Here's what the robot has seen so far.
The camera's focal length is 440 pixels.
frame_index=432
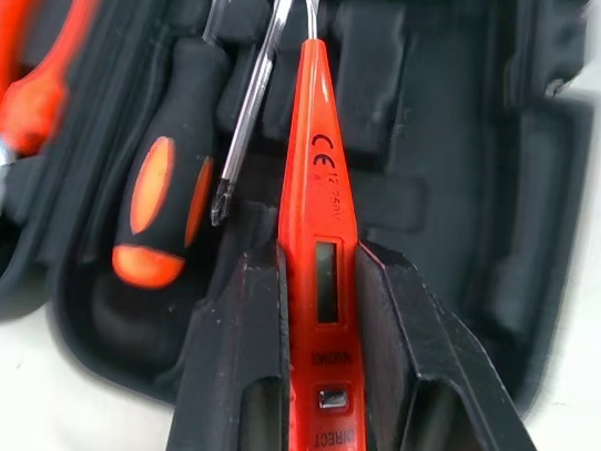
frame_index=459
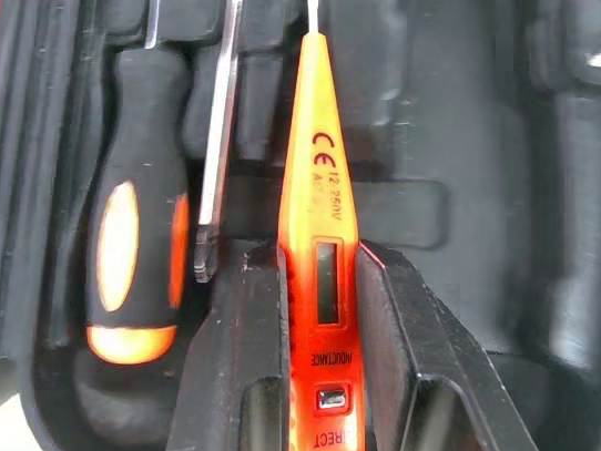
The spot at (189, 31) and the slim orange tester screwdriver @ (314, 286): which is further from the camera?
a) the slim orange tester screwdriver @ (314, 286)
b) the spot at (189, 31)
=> b
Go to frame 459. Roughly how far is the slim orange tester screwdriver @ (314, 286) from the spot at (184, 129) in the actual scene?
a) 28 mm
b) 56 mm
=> b
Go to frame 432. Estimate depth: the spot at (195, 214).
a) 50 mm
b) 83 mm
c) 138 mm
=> c
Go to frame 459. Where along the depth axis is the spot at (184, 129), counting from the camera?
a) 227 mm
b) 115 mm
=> b
